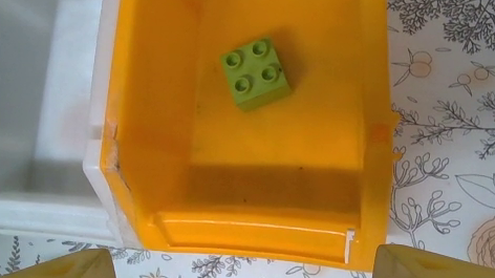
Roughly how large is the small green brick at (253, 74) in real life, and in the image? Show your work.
Physical size ~ 3.6 cm
Edge pixels: (242, 46), (266, 104)
Apparent size = sqrt((266 - 242)**2 + (104 - 46)**2) = 63 px
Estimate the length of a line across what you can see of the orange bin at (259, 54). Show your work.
Physical size ~ 12.0 cm
Edge pixels: (115, 42), (387, 65)
Apparent size = sqrt((387 - 115)**2 + (65 - 42)**2) = 273 px
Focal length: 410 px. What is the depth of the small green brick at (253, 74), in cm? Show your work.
Depth = focal length * physical size / apparent size = 410 * 3.6 / 63 = 23.4 cm
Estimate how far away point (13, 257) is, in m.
0.28
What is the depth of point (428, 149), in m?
0.22
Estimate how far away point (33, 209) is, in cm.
22.8
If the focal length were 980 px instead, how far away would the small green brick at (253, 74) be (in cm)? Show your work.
Depth = focal length * physical size / apparent size = 980 * 3.6 / 63 = 56.0 cm
